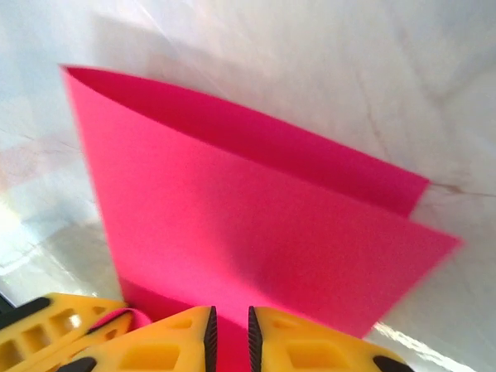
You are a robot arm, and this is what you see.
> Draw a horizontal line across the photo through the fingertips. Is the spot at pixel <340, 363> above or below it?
Below
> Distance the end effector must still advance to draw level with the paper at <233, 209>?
About 1.0 cm
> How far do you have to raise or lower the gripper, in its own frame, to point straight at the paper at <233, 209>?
3.1 cm up
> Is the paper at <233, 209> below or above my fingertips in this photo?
Above
